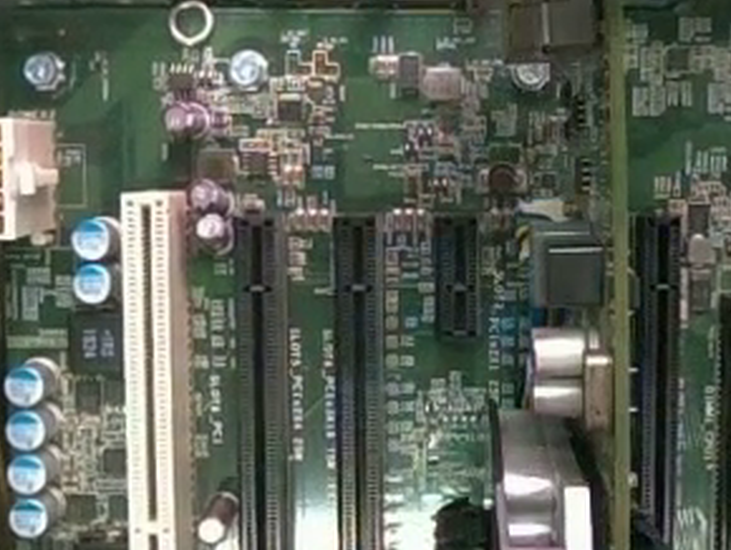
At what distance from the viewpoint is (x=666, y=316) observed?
200mm

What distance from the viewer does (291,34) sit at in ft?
0.676

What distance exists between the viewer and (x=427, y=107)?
0.672 ft

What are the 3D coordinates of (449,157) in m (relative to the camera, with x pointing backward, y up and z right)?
(-0.205, 0.024, 0.018)

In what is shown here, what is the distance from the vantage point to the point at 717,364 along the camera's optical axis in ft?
0.671

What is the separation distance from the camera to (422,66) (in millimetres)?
204

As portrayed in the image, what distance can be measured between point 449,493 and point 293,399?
0.039 metres

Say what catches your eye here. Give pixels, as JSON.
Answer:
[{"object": "gpu", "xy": [608, 341]}]

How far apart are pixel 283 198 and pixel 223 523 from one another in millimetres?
68

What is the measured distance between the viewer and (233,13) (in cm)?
20.7

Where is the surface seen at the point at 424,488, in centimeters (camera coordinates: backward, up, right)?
(-21.3, -4.5, 1.3)

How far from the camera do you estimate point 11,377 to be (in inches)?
8.26

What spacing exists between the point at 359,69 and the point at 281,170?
0.087ft

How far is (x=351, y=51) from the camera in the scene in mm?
205

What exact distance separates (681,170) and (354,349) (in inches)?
3.08
